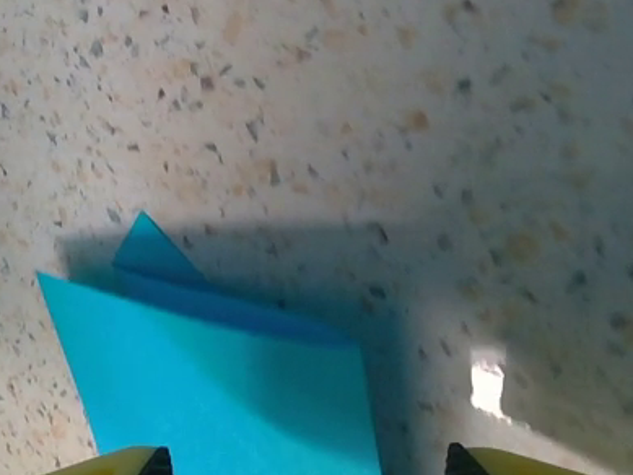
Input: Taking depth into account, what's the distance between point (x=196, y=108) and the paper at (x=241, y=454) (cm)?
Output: 6.6 cm
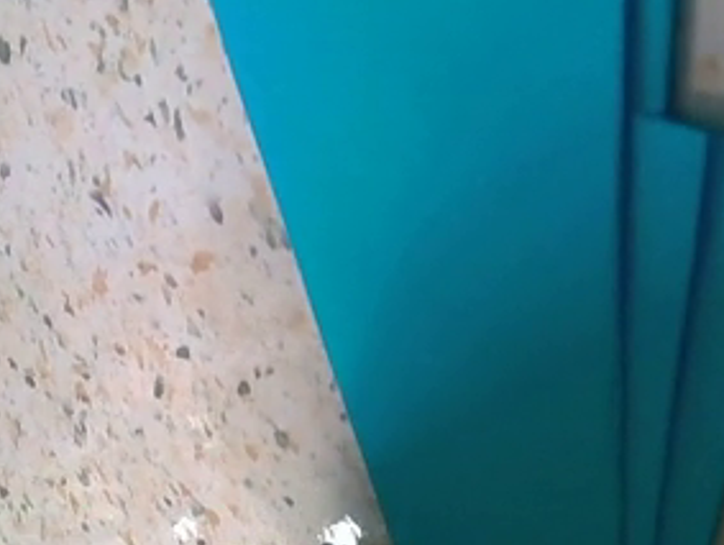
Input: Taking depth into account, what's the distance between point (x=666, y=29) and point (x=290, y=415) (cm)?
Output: 5.4 cm
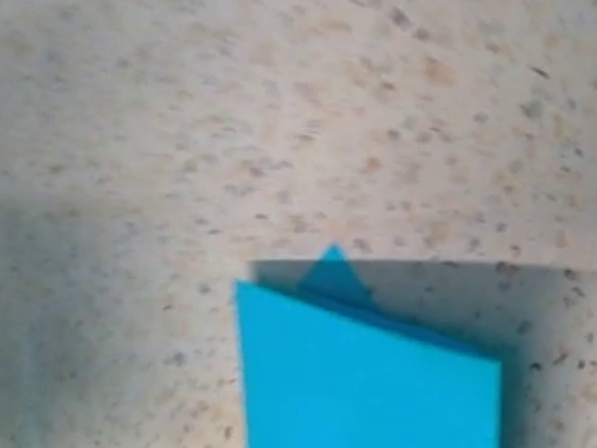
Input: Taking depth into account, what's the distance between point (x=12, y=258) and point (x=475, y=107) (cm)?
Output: 22.0 cm
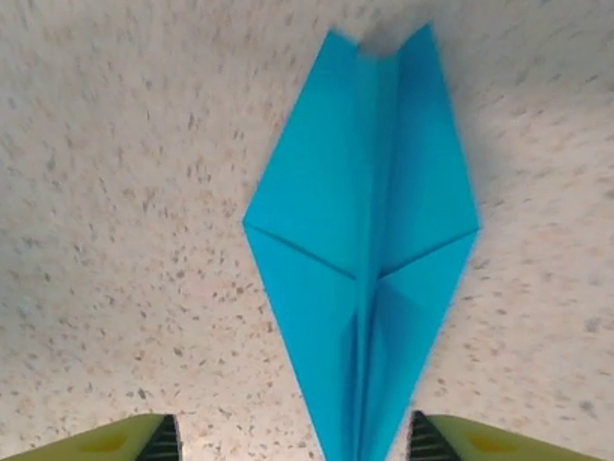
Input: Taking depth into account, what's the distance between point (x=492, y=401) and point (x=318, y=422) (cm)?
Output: 7.2 cm
